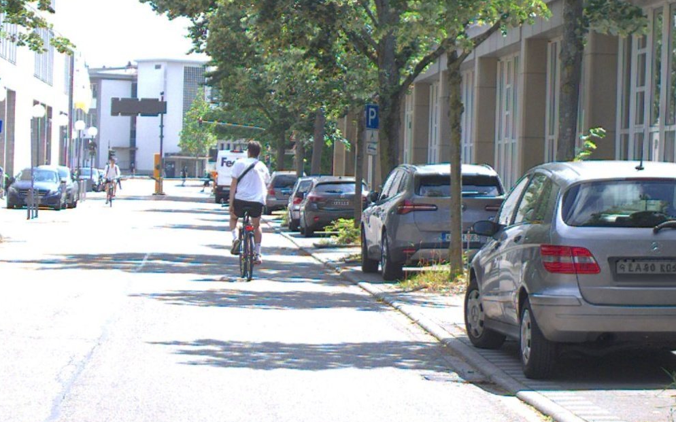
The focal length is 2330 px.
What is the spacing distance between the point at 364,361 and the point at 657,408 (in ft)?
12.9

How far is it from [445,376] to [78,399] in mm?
3777

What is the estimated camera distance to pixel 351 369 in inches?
697

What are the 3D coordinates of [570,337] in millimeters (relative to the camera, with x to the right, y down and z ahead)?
(1691, 916, 17042)

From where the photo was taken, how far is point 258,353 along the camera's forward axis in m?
18.6

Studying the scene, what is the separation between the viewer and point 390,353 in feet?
64.0

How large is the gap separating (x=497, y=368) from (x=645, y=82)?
1982 cm

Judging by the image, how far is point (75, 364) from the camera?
56.1 ft

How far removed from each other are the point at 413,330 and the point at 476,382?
4850mm

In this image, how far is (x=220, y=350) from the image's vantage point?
1897 cm

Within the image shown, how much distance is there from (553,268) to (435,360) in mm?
2164

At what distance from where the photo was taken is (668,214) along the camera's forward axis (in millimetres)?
17043

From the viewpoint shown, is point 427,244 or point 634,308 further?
point 427,244

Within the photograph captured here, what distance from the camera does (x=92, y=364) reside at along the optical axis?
17207mm

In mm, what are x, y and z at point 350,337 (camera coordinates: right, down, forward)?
(111, 1121, 20855)

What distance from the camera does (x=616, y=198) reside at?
17253mm

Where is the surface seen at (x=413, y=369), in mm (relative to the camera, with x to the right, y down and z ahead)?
(576, 1213, 17958)

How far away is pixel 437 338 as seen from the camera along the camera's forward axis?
68.5 feet

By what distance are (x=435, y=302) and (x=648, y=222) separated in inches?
361
